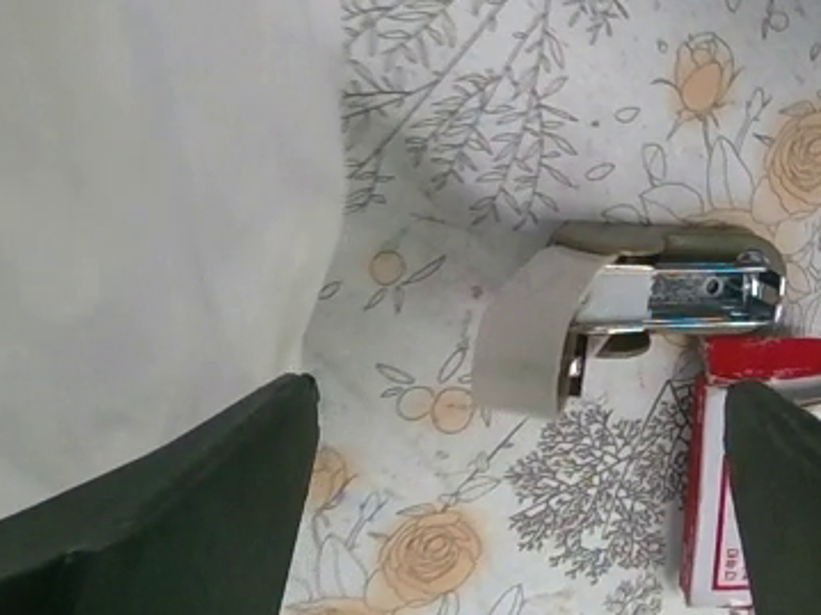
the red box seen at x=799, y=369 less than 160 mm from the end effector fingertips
yes
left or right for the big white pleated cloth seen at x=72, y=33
left
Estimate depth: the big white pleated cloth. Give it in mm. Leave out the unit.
156
